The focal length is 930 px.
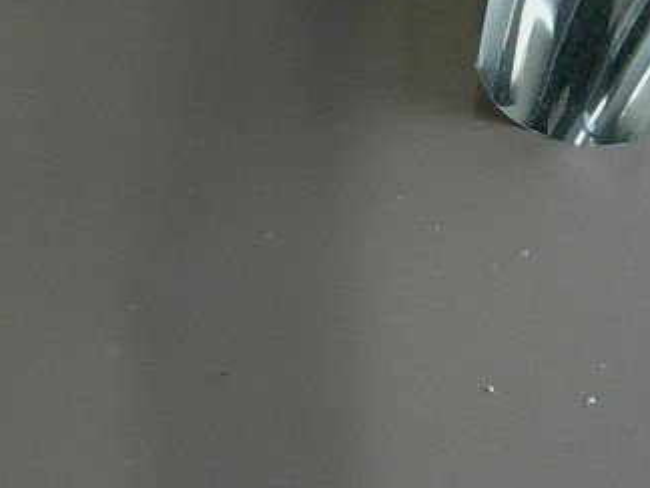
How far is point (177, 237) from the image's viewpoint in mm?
380

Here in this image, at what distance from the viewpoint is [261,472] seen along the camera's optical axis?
38.6 centimetres

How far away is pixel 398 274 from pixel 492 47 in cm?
9.7

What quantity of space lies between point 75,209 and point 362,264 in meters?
0.116

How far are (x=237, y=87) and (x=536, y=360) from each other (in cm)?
16.0

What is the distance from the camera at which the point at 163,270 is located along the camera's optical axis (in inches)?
15.03

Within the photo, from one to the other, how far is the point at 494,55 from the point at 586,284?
9.8 cm

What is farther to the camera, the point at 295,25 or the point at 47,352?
the point at 47,352

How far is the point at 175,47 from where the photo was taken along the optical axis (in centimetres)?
37.1

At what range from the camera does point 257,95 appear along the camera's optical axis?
36.9cm

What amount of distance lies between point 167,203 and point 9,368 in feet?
0.300

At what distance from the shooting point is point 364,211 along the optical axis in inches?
14.53

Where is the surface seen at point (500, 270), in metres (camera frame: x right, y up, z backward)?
(0.069, -0.011, -0.365)

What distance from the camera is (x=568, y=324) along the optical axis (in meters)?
0.364

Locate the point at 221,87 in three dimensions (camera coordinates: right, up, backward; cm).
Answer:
(-4.1, 6.2, -37.1)

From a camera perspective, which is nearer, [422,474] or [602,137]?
[602,137]

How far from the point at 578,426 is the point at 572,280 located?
58 mm

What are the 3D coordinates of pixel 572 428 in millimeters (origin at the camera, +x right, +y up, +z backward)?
(98, -73, -368)

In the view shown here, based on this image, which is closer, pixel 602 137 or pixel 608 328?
pixel 602 137

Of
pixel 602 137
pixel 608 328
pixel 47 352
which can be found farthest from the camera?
pixel 47 352

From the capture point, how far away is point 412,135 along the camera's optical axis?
36.4cm

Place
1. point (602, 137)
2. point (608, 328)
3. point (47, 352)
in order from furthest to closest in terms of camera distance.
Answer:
1. point (47, 352)
2. point (608, 328)
3. point (602, 137)

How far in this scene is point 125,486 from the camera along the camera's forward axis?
39.3 centimetres
